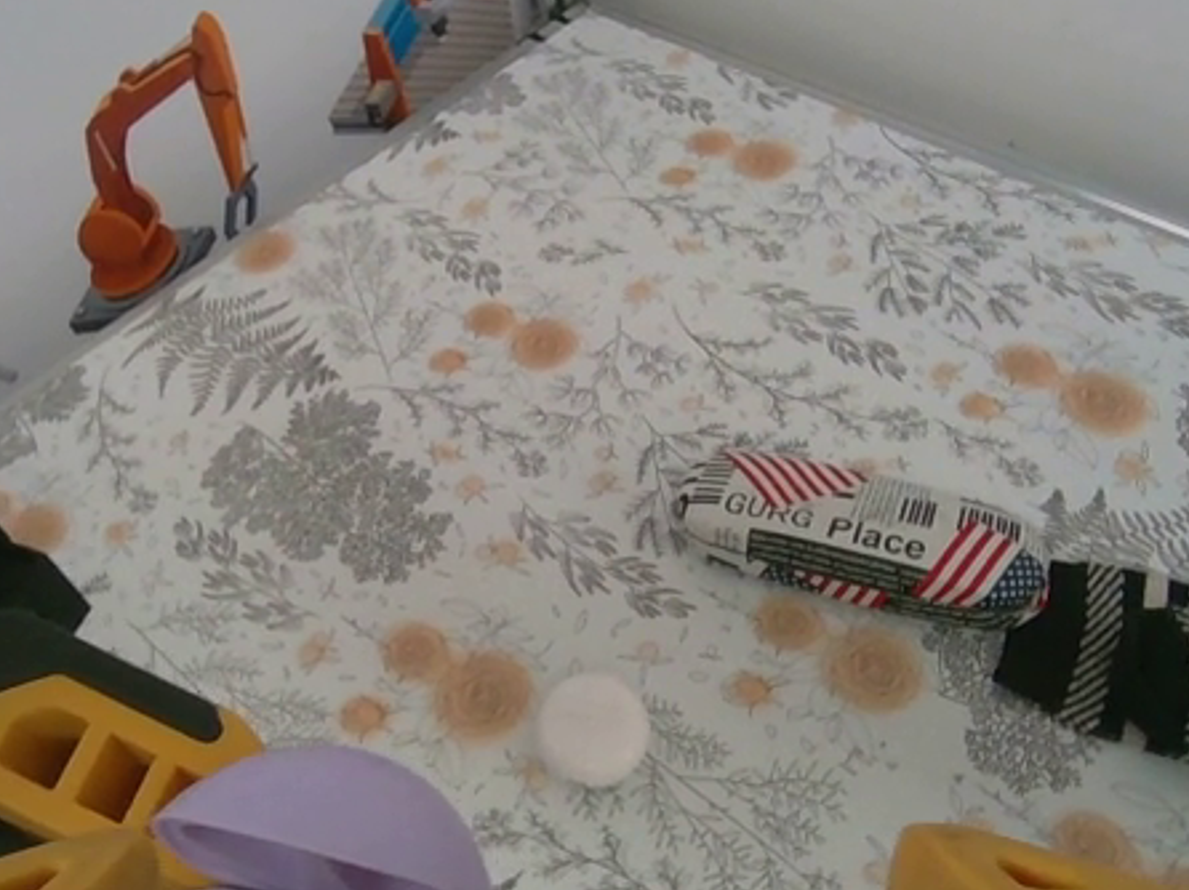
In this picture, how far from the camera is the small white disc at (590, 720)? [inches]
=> 17.5 inches
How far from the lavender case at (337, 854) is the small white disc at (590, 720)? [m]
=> 0.331 metres
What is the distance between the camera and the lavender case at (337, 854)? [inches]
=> 4.8 inches
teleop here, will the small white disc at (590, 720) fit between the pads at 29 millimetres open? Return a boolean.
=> false
